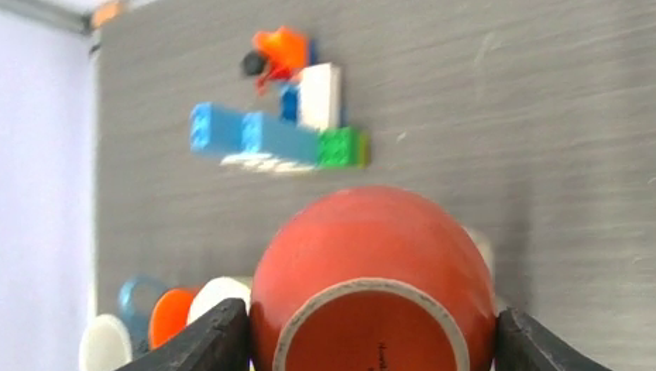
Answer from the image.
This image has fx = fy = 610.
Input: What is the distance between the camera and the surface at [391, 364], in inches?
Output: 4.7 inches.
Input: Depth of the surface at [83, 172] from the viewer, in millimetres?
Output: 871 millimetres.
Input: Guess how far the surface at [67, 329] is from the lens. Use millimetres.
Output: 864 millimetres.
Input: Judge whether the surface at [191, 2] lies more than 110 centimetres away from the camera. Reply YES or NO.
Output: NO.
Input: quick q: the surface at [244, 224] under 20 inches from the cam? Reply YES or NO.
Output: NO.
